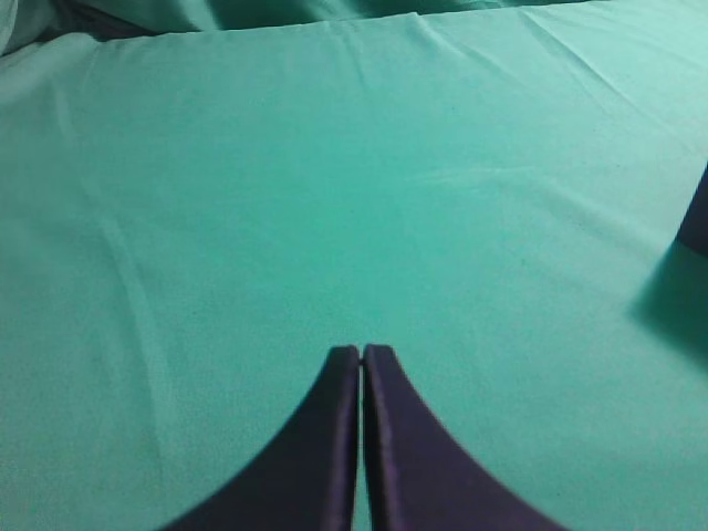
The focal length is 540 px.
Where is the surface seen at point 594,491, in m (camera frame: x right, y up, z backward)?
(0.098, -0.100, -0.225)

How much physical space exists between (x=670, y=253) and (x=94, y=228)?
1.185 ft

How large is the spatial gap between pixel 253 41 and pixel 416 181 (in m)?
0.292

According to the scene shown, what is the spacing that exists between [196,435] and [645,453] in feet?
0.654

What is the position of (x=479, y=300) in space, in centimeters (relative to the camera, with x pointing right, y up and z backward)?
(7.0, -3.0, -30.4)

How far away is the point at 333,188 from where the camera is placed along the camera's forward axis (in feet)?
1.267

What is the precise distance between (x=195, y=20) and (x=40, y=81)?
0.583 feet

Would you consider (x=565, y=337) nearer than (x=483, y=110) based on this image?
Yes

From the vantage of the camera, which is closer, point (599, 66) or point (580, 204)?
point (580, 204)

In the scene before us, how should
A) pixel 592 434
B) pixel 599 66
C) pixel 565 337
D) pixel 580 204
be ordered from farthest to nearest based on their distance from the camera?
pixel 599 66 → pixel 580 204 → pixel 565 337 → pixel 592 434

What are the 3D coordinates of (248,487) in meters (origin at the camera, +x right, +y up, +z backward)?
(-0.013, -0.030, -0.068)

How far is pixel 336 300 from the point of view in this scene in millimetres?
308

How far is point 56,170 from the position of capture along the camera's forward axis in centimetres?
40.9

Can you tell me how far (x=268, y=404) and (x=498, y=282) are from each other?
145 mm

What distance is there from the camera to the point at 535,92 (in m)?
0.481

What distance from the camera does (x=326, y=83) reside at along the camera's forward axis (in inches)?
19.73

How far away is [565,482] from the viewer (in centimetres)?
22.8

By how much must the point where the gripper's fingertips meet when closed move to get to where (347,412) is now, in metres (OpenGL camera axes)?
(-0.003, 0.005, 0.032)

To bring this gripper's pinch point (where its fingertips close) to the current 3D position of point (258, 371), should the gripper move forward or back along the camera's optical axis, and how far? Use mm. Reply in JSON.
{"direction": "forward", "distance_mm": 156}

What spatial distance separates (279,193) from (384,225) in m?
0.083

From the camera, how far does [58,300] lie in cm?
31.9

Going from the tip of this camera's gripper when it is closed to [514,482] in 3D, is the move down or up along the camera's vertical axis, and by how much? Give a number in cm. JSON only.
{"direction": "down", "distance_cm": 6.7}

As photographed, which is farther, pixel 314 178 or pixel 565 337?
pixel 314 178

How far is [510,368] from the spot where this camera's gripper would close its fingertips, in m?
0.170

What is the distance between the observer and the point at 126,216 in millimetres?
371

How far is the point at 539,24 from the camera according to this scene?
58.5 centimetres

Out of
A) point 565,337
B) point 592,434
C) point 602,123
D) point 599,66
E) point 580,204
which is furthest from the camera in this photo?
point 599,66
